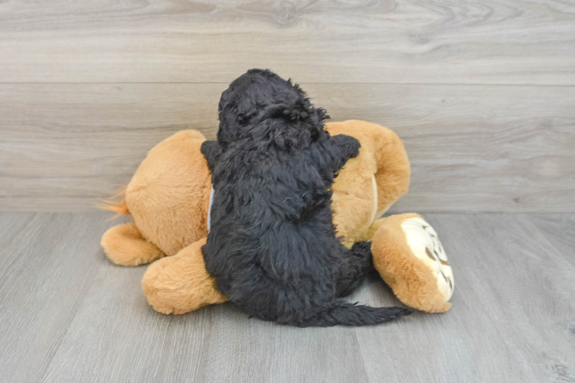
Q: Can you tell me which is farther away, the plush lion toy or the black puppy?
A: The plush lion toy is the more distant one.
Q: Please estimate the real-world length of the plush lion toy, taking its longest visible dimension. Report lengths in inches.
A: Around 15.5 inches long.
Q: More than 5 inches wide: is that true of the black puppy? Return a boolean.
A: True
